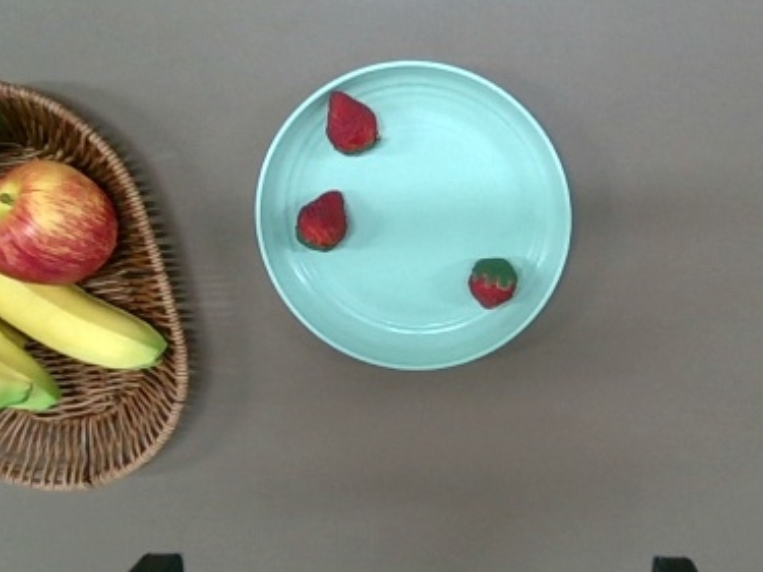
can you tell me if the brown wicker basket at <119, 410> is down or up from the red apple in the picture?
Answer: down
Does the plate at <424, 184> come in narrower than 10 cm? Write 1 for yes and 0 for no.
Answer: 0
Getting the red apple to the plate at <424, 184> means moving it which way on screen, right or left?
Answer: right
Camera directions only: what left/right, up/down and forward/back move takes the brown wicker basket at <119, 410> to the plate at <424, 184>? In cm, please.
Answer: right by 21.5; up by 15.2; back by 3.9
